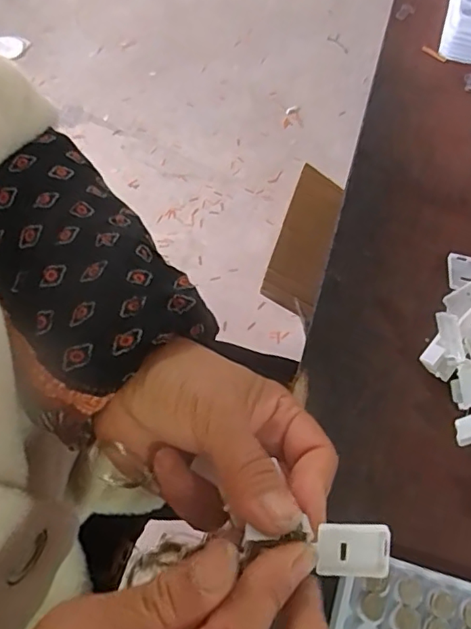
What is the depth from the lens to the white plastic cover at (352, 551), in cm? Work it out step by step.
Edges: (315, 551), (390, 551)
Physical size parallel to the image plane ~ 2.9 cm
Size in the image = 390 - 315 = 75 px
Focal length ~ 520 px
Depth = focal length * physical size / size in the image = 520 * 2.9 / 75 = 20.1 cm
